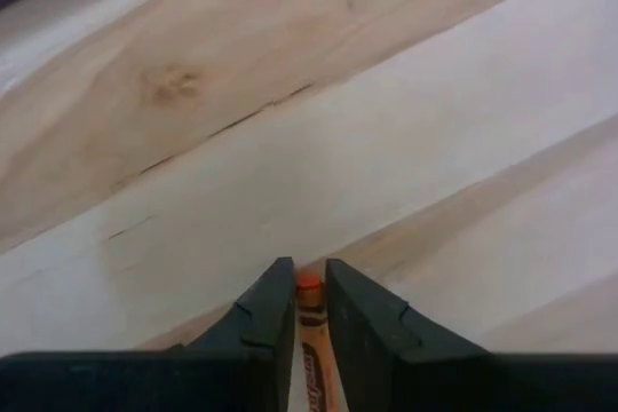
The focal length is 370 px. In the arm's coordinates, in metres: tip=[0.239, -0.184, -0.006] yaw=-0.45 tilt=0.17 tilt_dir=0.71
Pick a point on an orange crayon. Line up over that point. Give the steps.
Orange crayon: at (308, 300)
Where the gripper would land: (311, 274)
Gap right in the image ≈ -0.001 m
Gap up in the image ≈ -0.007 m
Image right, in the arm's axes = (cos(yaw), sin(yaw)) = (cos(-0.45), sin(-0.45)) = (0.900, -0.435)
Image up, in the arm's axes = (-sin(yaw), cos(yaw)) = (0.435, 0.900)
Move = gap right × image right + gap up × image up = -0.001 × (0.900, -0.435) + (-0.007) × (0.435, 0.900) = (-0.004, -0.006) m
Target = tip + move = (0.239, -0.184) + (-0.004, -0.006) = (0.235, -0.190) m
Distance to move = √((-0.004)² + (-0.006)²) = 0.007 m
Already lined up (within 0.02 m)? 0.007 < 0.02, so yes
